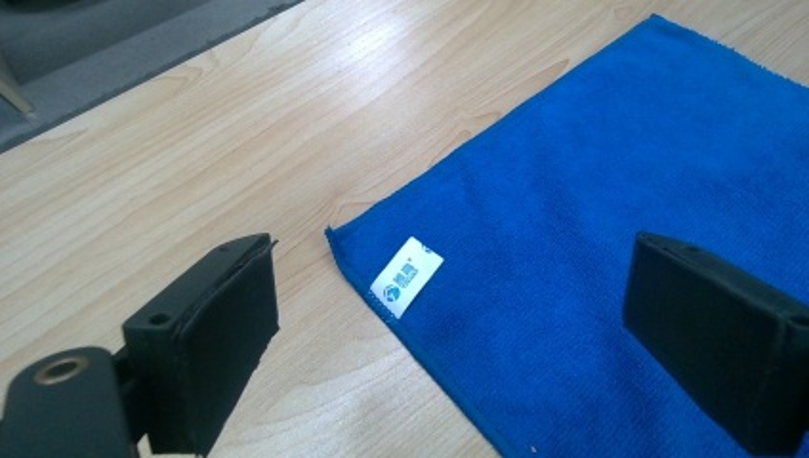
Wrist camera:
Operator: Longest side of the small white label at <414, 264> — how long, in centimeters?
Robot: I make the small white label at <414, 264> about 3.5 centimeters.
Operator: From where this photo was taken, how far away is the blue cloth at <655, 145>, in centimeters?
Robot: It's roughly 23.9 centimeters from the lens.
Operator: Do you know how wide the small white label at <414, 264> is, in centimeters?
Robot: About 2.0 centimeters, judging by the image.
